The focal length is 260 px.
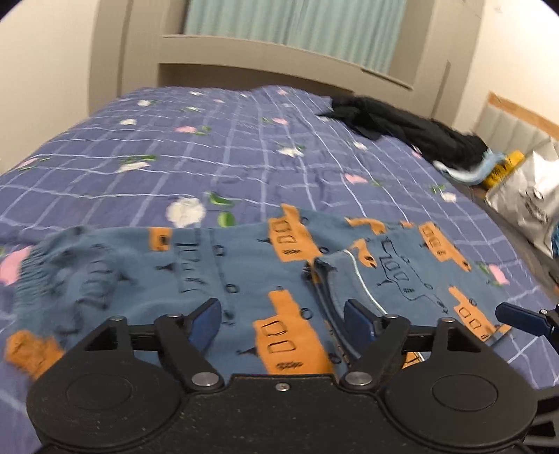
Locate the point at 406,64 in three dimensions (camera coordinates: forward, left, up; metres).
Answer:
(1.649, -1.035, 1.488)

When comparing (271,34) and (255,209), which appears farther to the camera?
(271,34)

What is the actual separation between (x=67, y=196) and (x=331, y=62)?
1789 mm

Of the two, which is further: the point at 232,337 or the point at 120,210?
the point at 120,210

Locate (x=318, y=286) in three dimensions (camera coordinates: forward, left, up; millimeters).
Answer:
(205, -28, -36)

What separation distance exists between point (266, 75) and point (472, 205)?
1.606m

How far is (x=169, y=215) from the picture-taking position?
0.821 ft

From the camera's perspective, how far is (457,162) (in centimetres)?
87.8

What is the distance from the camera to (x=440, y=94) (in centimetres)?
164.4

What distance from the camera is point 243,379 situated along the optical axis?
6.0cm

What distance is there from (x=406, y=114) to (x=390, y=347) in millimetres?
1104

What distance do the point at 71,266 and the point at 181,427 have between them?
0.475 ft

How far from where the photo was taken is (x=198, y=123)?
53.7 centimetres

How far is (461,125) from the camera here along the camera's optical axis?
1734mm

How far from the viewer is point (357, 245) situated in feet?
0.791

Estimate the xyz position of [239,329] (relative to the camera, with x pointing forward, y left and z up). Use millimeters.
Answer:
(163, 29, -58)

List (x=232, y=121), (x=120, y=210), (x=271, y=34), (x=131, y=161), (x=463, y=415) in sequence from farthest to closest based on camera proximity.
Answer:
(x=271, y=34) → (x=232, y=121) → (x=131, y=161) → (x=120, y=210) → (x=463, y=415)

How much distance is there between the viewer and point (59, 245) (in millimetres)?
135

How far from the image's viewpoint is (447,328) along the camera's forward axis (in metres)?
0.079

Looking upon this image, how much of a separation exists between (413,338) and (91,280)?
17.1 cm

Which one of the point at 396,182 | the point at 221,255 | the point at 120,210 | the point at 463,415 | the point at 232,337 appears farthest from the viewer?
the point at 396,182

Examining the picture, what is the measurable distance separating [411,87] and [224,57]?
55.54 inches

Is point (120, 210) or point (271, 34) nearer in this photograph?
point (120, 210)
